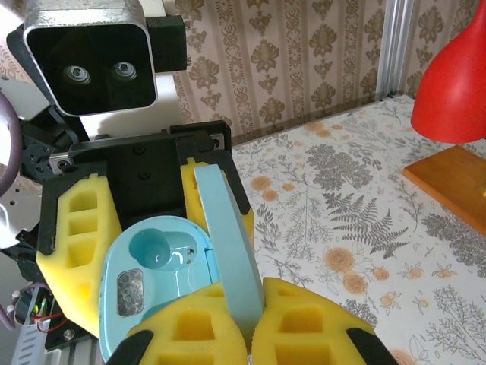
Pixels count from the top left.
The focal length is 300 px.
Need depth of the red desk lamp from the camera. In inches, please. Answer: About 12.1 inches.
